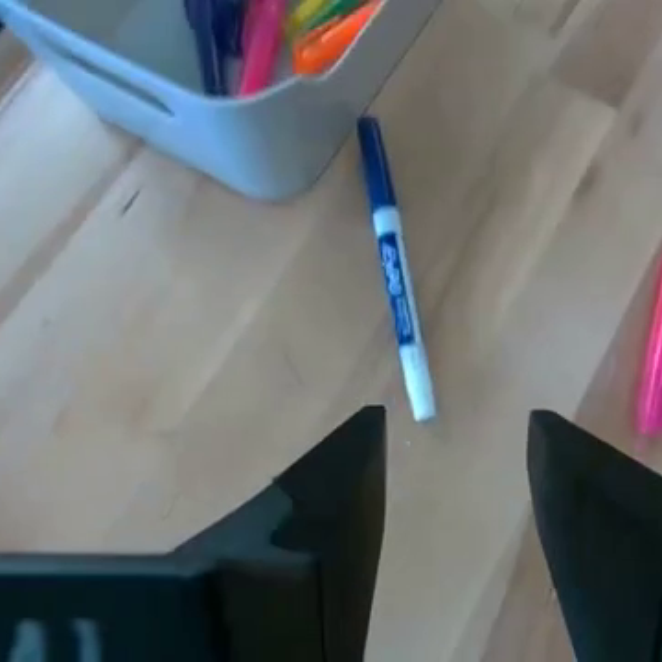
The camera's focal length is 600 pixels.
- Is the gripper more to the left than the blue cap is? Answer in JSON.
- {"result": false}
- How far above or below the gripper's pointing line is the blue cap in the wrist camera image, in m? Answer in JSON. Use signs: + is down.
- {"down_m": -0.037}
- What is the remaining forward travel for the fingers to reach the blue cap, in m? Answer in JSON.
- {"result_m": 0.171}
